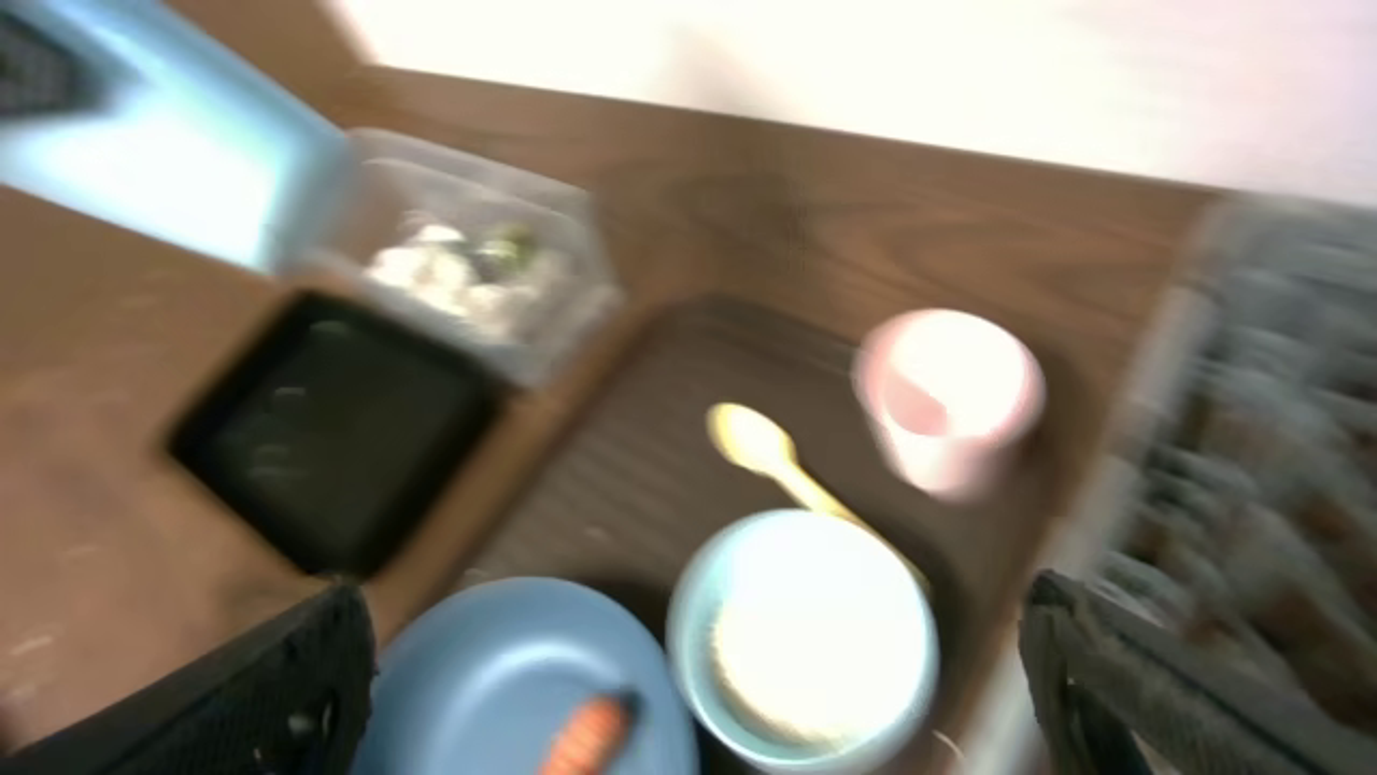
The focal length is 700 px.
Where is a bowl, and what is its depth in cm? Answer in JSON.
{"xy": [786, 545], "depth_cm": 37.1}
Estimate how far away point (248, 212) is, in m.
0.222
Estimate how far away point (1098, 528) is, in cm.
27.2
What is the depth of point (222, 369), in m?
0.622
